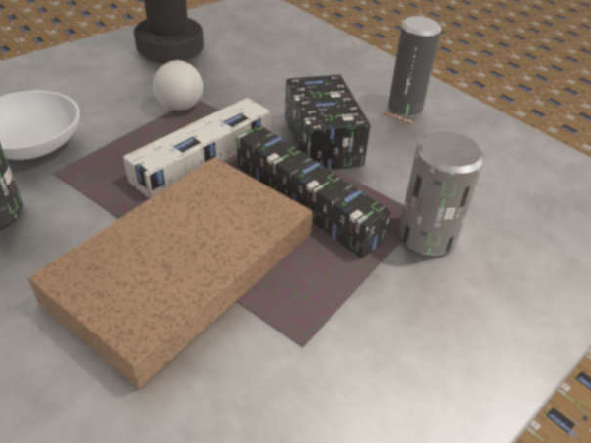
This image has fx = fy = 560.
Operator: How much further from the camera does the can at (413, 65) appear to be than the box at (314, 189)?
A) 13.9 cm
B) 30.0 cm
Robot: A) 13.9 cm
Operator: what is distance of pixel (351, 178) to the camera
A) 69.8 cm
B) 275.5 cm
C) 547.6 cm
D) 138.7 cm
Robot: A) 69.8 cm
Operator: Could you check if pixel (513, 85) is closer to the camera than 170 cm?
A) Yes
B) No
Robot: B) No
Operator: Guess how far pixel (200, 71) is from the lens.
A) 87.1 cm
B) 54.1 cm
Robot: A) 87.1 cm
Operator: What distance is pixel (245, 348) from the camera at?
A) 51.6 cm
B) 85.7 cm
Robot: A) 51.6 cm
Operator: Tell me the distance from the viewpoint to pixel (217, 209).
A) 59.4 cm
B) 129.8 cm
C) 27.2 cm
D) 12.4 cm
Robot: A) 59.4 cm
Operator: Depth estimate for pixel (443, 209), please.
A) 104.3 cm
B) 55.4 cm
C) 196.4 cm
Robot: B) 55.4 cm
